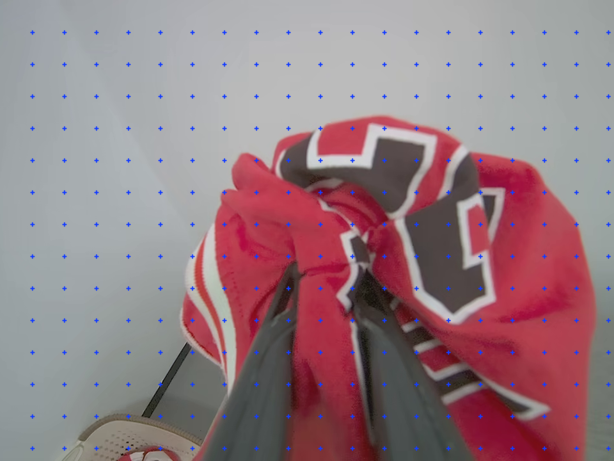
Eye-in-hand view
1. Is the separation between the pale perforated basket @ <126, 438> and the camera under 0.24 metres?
no
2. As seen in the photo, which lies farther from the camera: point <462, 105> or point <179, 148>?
Point <179, 148>, by depth.
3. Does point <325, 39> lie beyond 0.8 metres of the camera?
no
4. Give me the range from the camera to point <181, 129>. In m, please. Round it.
Approximately 0.53 metres.
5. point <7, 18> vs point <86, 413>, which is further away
It's point <86, 413>.
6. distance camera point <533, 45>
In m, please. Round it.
Depth: 0.27 metres.
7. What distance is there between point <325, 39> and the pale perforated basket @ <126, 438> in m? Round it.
Straight line: 0.70 metres.
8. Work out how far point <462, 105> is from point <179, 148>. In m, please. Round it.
~0.45 metres
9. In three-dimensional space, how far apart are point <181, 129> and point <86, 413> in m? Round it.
Estimated: 0.54 metres.
